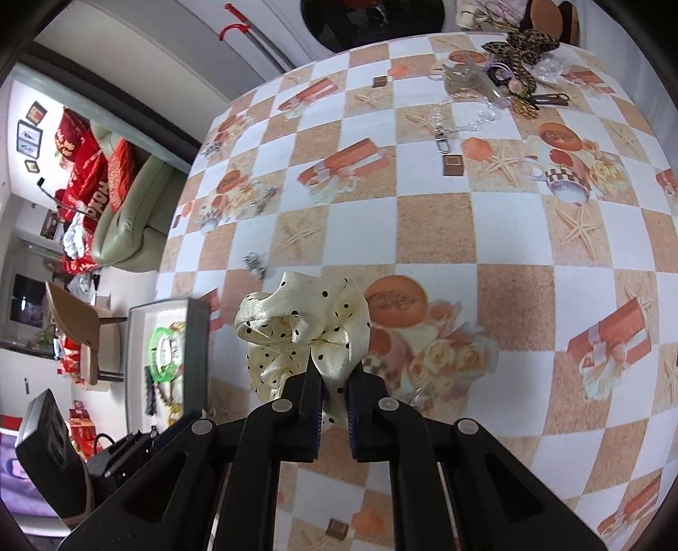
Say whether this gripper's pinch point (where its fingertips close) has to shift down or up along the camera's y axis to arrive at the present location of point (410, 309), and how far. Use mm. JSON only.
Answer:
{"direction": "up", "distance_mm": 22}

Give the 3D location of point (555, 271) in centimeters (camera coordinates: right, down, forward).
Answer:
(16.9, -1.4, 14.3)

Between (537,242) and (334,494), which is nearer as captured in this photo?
(537,242)

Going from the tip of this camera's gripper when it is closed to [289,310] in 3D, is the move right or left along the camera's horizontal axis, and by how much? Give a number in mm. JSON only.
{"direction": "left", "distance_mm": 19}

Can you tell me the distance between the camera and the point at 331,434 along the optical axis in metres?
0.20

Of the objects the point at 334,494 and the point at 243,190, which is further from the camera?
the point at 243,190

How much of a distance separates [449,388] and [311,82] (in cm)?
44.3

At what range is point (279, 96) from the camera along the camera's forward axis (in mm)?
345

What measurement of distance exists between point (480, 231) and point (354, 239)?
0.11m

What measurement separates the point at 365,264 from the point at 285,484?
0.736ft

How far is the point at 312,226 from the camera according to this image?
25.1cm

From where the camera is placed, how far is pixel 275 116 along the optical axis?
334 millimetres

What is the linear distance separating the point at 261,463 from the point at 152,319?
0.42 meters

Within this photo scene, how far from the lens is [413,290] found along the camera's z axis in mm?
194

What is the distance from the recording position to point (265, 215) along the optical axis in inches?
11.26

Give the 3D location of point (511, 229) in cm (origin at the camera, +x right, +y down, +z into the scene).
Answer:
(14.1, -4.7, 16.6)

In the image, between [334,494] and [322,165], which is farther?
[322,165]

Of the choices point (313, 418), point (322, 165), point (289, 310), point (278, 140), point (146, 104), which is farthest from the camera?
point (146, 104)

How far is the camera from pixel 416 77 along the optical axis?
0.775 feet

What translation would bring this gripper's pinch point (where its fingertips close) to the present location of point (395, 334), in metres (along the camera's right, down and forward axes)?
(0.047, -0.003, 0.064)

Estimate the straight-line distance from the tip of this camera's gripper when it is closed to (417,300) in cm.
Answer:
9.3

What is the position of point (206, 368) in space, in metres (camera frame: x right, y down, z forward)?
(-0.150, 0.094, 0.276)

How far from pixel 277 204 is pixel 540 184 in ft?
0.90

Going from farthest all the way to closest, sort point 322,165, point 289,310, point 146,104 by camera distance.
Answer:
point 146,104 → point 322,165 → point 289,310

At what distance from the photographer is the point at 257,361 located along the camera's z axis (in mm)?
141

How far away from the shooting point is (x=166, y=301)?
0.987ft

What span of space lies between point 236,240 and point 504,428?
33.1 cm
